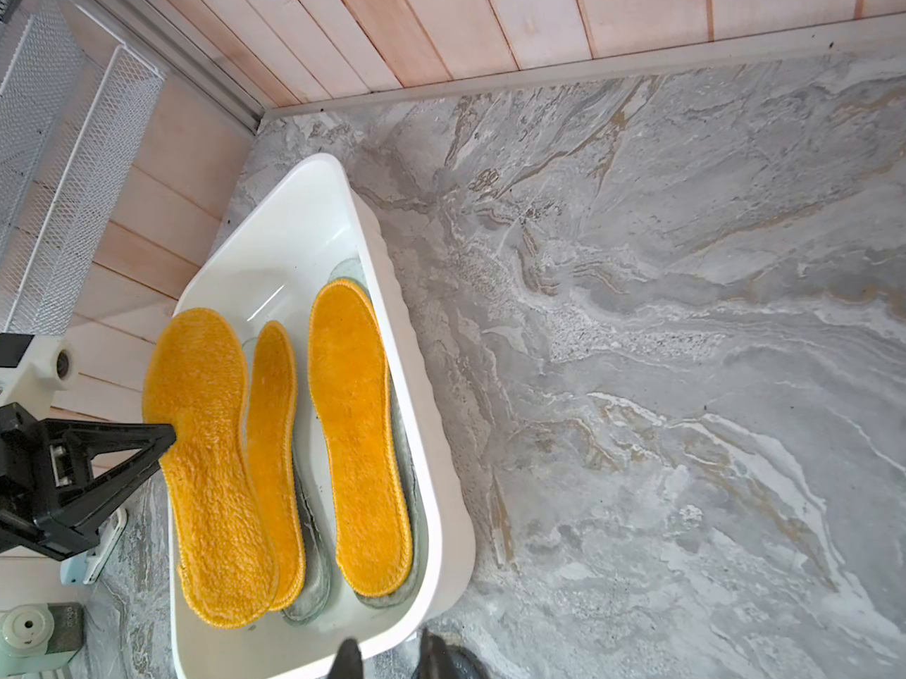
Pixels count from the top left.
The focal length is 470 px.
For a person standing where the camera is and facing the same way, which hand, right or left, is farther from the covered orange insole at (274, 358)?
right
Pulling the white storage box at (311, 227) toward the side edge of the photo it's farthest from: right or left?
right
